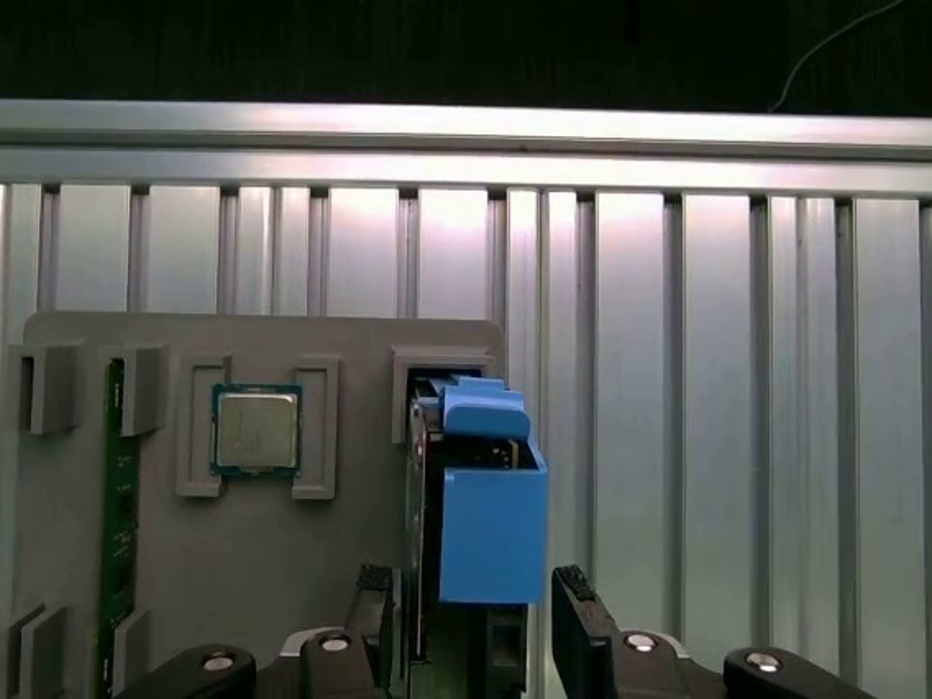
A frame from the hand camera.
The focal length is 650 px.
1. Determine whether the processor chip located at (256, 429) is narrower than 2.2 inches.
Yes.
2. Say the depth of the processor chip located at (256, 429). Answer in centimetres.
Approximately 26.2 centimetres.
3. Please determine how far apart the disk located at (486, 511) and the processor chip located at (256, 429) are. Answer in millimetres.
Approximately 157 millimetres.
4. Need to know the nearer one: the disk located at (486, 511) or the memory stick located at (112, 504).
The disk.
